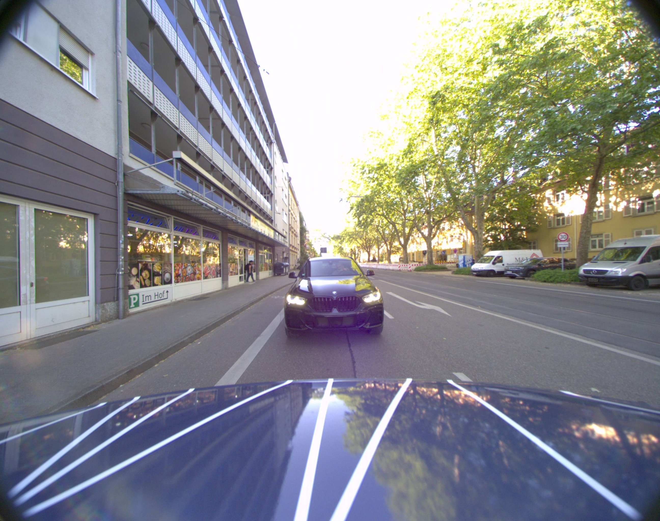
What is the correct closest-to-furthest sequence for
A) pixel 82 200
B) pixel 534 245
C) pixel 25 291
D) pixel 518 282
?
pixel 25 291 < pixel 82 200 < pixel 518 282 < pixel 534 245

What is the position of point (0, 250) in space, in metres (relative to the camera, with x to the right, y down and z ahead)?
(-5.31, -0.20, 3.72)

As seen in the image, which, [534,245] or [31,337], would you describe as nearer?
[31,337]

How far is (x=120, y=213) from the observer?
18.8ft

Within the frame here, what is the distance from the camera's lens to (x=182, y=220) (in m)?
8.35

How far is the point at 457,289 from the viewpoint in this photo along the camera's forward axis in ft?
40.3

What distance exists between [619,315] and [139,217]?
558 inches

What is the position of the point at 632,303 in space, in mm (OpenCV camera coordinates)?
(10592, 1407, 8161)

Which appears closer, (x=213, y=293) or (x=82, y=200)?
(x=82, y=200)

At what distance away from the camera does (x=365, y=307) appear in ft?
14.0

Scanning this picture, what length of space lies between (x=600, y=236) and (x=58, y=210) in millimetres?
37708

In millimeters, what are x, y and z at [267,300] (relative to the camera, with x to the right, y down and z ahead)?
(-2930, 1717, 10654)

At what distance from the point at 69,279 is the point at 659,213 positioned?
35735 mm

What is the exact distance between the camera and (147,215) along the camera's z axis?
281 inches

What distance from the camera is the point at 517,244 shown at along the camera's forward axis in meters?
29.8

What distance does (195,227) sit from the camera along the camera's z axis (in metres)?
9.40

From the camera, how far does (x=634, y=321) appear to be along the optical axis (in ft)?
18.8

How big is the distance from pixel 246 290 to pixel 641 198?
33.5 meters

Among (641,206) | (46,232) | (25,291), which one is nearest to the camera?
(25,291)

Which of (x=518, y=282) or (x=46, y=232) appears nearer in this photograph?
(x=46, y=232)

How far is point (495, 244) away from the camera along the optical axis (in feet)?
98.7

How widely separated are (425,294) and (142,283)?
35.3 feet

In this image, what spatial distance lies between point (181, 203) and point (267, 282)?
38.3 ft
